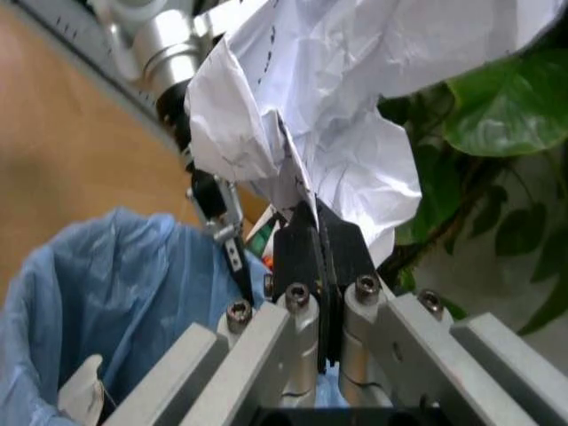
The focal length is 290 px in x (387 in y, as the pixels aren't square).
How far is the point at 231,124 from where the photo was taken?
0.12m

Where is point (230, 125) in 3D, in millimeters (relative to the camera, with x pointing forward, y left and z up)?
(124, 22, 29)

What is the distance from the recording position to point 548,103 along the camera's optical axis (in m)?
0.41

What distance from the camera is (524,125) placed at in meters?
0.40

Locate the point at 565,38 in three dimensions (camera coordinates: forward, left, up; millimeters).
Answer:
(453, -454, 211)

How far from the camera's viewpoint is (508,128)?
0.40 metres

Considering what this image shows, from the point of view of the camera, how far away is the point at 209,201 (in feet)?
1.17

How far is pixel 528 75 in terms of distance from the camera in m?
0.43

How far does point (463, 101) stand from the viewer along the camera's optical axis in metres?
0.41

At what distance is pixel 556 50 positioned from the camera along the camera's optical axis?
1.440 feet

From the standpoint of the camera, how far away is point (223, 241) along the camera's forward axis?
352 mm

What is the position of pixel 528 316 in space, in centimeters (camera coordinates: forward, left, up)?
(63.0, -55.1, -17.1)
